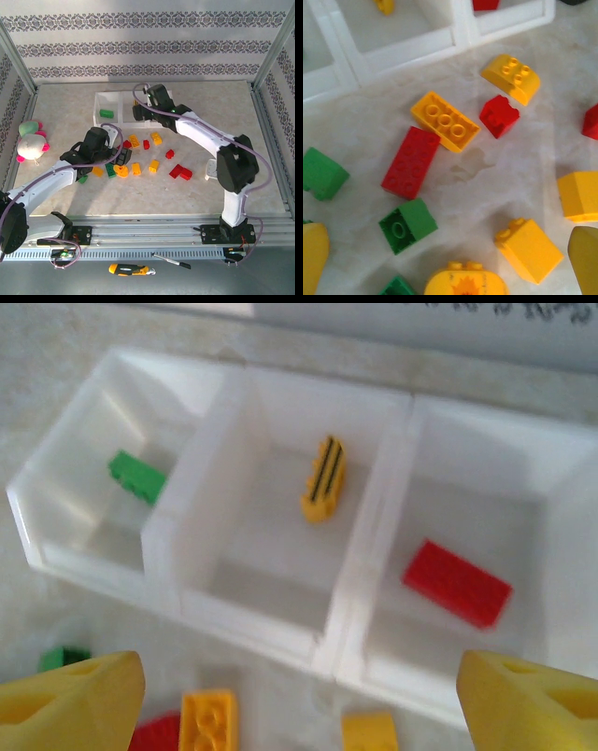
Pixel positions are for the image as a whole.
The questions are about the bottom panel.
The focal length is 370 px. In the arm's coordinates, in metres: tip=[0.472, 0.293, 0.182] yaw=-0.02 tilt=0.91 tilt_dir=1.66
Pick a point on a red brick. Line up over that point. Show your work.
Red brick: pixel (459, 583)
Spot straight below the gripper: (335, 694)
Error right in the picture ≈ 0.085 m
Error up in the picture ≈ 0.064 m
Picture right, in the arm's axes = (cos(yaw), sin(yaw)) = (cos(-0.02), sin(-0.02)) = (1.000, -0.020)
Picture up, in the arm's axes = (-sin(yaw), cos(yaw)) = (0.020, 1.000)
Move = error right × picture right + error up × picture up = 0.085 × (1.000, -0.020) + 0.064 × (0.020, 1.000) = (0.086, 0.062) m
Target = tip + move = (0.472, 0.293) + (0.086, 0.062) = (0.558, 0.355) m
Distance to move = √(0.086² + 0.062²) = 0.106 m
Lined up before moving (within 0.02 m)? 0.106 ≥ 0.02, so no
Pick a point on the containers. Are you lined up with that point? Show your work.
Containers: pixel (247, 625)
Spot straight below the gripper: (335, 694)
Error right in the picture ≈ -0.050 m
Error up in the picture ≈ 0.038 m
Picture right, in the arm's axes = (cos(yaw), sin(yaw)) = (cos(-0.02), sin(-0.02)) = (1.000, -0.020)
Picture up, in the arm's axes = (-sin(yaw), cos(yaw)) = (0.020, 1.000)
Move = error right × picture right + error up × picture up = -0.050 × (1.000, -0.020) + 0.038 × (0.020, 1.000) = (-0.049, 0.039) m
Target = tip + move = (0.472, 0.293) + (-0.049, 0.039) = (0.423, 0.332) m
Distance to move = √((-0.049)² + 0.039²) = 0.063 m
Lined up (within 0.02 m)? 0.063 ≥ 0.02, so no
